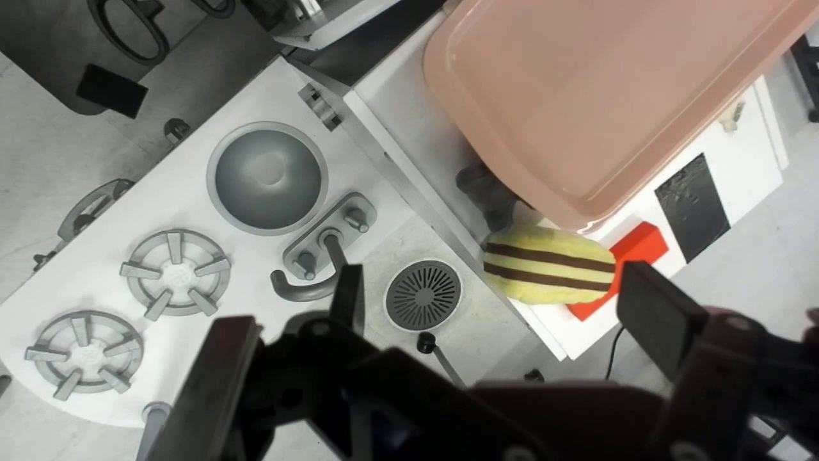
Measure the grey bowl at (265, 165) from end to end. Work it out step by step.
Physical span ≈ 15.8 cm
Edges: (206, 178), (326, 178)
Apparent span = 326 − 206 = 120 px
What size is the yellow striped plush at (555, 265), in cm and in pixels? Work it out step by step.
Physical span ≈ 8.7 cm
Edges: (484, 265), (614, 265)
Apparent span = 614 − 484 = 130 px
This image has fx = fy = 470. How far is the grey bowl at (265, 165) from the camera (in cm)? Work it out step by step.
Distance = focal length × physical span ÷ apparent span = 470 × 15.8 ÷ 120 = 61.9 cm
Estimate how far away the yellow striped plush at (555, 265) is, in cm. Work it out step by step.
Distance = focal length × physical span ÷ apparent span = 470 × 8.7 ÷ 130 = 31.5 cm
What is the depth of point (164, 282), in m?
0.648
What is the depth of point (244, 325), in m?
0.115
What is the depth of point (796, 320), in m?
1.961
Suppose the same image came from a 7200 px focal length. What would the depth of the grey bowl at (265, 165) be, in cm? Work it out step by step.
Distance = focal length × physical span ÷ apparent span = 7200 × 15.8 ÷ 120 = 948.0 cm
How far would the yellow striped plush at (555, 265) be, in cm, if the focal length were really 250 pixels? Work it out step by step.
Distance = focal length × physical span ÷ apparent span = 250 × 8.7 ÷ 130 = 16.7 cm
